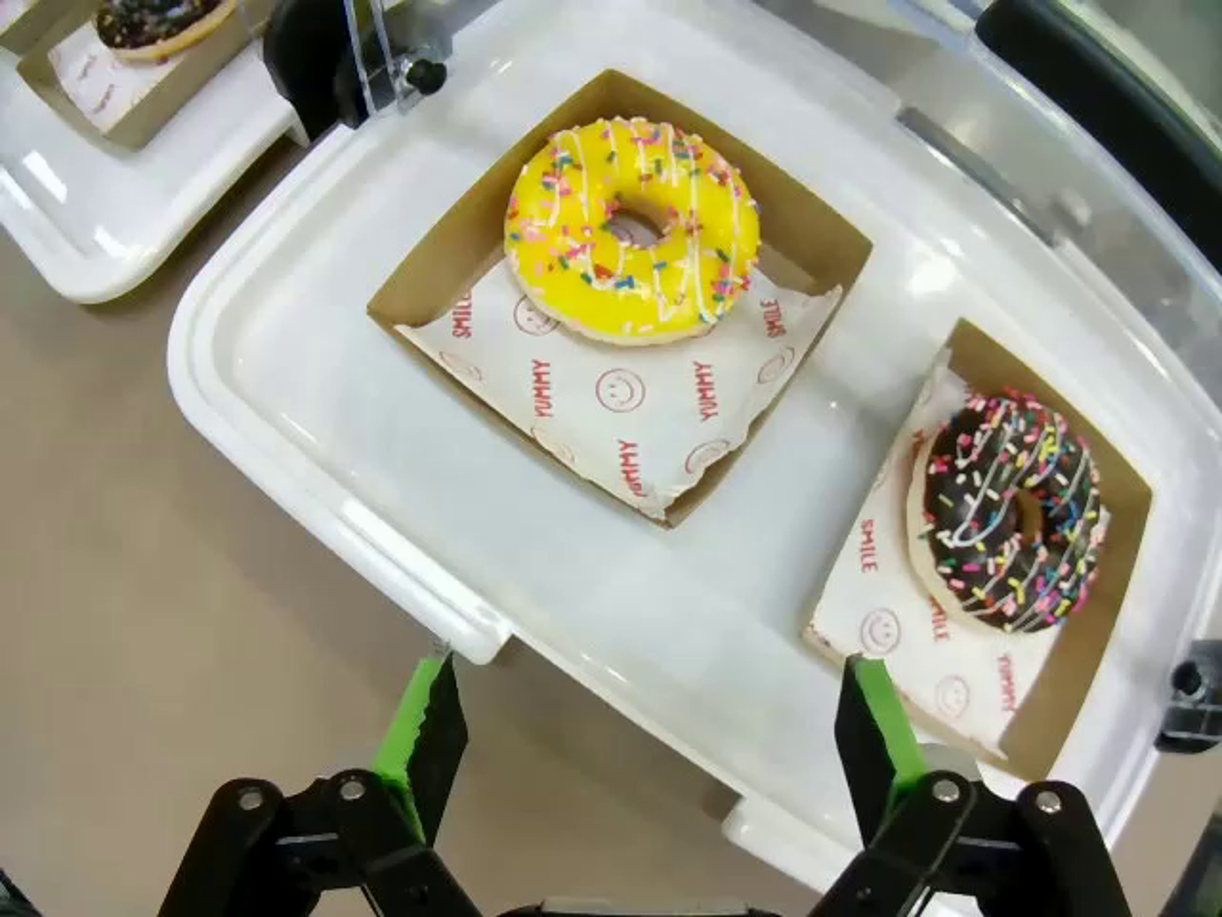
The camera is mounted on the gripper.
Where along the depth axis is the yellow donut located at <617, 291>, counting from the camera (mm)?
232 mm.
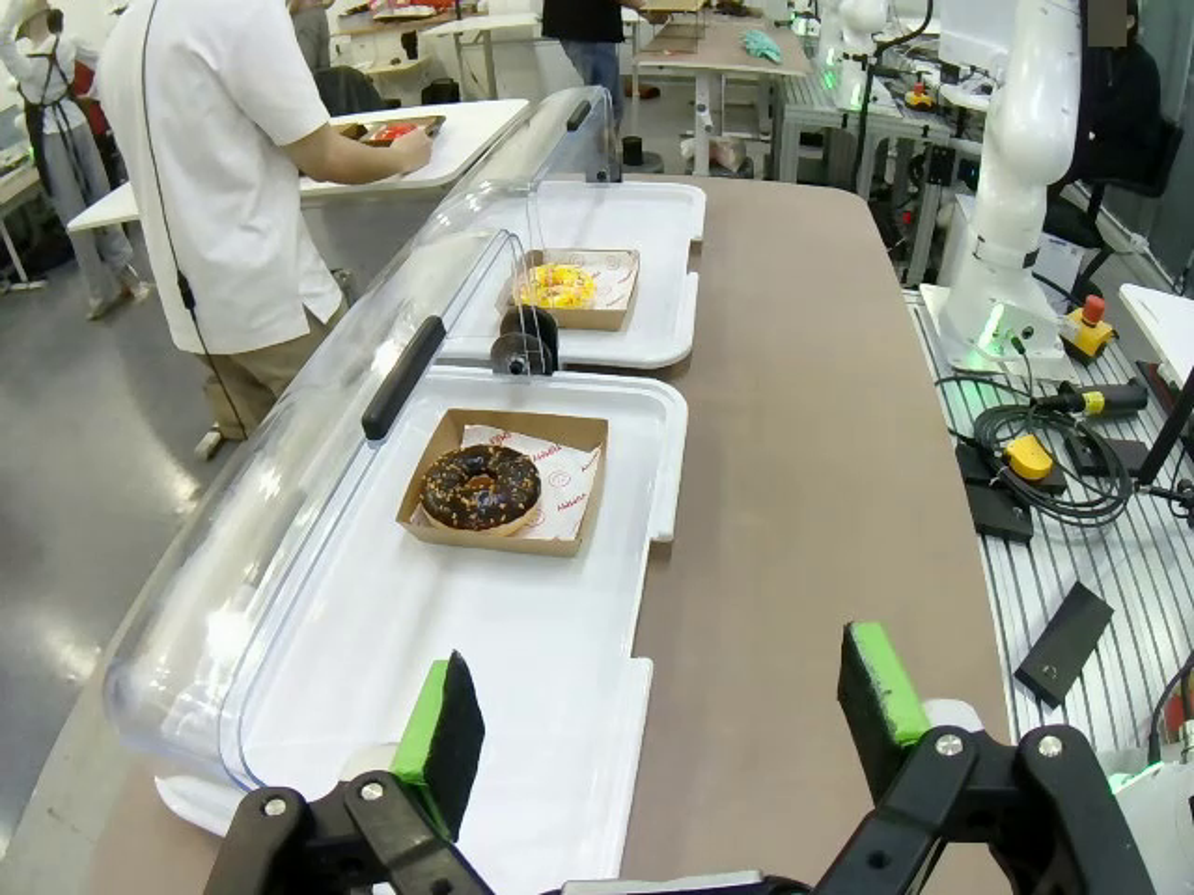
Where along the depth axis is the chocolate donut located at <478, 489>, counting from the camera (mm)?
511 mm.
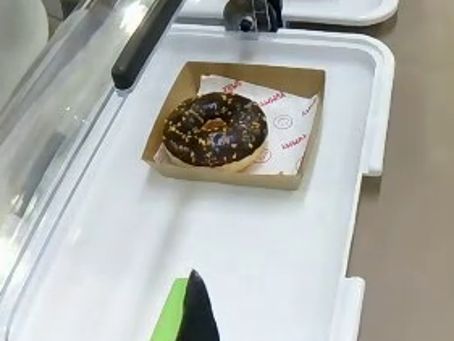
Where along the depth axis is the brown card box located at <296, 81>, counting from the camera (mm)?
561 mm.
